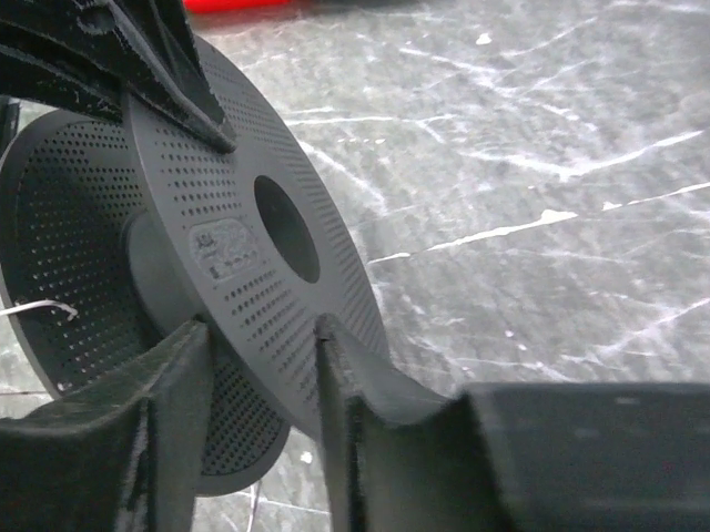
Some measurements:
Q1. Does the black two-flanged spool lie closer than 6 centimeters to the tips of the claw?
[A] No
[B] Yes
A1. A

